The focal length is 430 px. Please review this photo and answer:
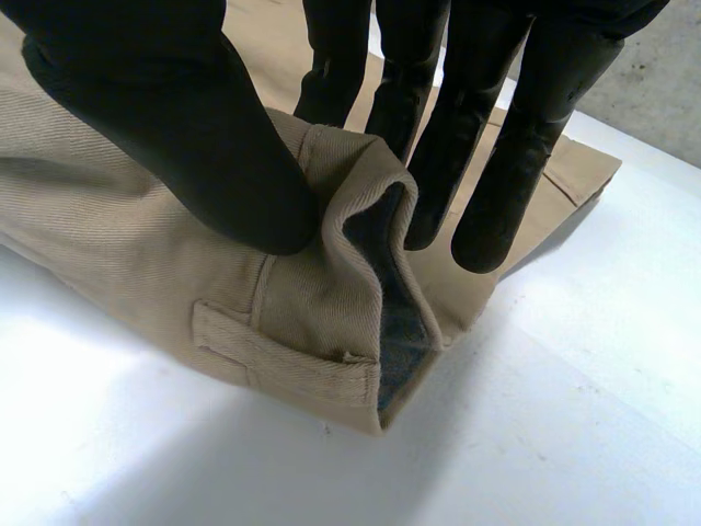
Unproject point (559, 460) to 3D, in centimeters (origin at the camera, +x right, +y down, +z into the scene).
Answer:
(7.2, 6.8, 14.5)

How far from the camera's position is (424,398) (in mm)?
149

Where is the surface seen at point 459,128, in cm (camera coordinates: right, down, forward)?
(3.5, -4.1, 13.4)

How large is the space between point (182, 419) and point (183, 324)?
1.06 inches

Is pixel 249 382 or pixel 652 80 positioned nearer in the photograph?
pixel 249 382

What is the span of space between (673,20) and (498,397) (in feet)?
1.990

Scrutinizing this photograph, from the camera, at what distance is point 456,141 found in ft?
0.443

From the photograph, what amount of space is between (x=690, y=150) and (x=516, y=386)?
57.9 centimetres

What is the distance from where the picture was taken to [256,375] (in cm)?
12.5

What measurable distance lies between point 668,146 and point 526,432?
0.593 metres

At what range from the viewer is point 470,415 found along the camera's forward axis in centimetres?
14.9

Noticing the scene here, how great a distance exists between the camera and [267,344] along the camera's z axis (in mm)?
117

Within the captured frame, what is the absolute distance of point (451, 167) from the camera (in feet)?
0.449

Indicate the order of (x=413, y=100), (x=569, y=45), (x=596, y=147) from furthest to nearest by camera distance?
(x=596, y=147), (x=413, y=100), (x=569, y=45)

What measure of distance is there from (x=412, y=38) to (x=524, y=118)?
1.66 inches

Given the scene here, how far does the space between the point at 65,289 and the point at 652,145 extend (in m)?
0.686

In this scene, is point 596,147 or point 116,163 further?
point 596,147

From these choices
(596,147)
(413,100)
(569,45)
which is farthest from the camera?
(596,147)

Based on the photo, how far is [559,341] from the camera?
18.9 centimetres

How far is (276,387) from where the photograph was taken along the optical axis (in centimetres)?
12.4

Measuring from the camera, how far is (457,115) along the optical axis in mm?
133

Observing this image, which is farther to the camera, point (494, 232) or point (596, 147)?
point (596, 147)

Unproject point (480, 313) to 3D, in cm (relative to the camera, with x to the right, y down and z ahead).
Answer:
(5.8, 2.4, 18.8)
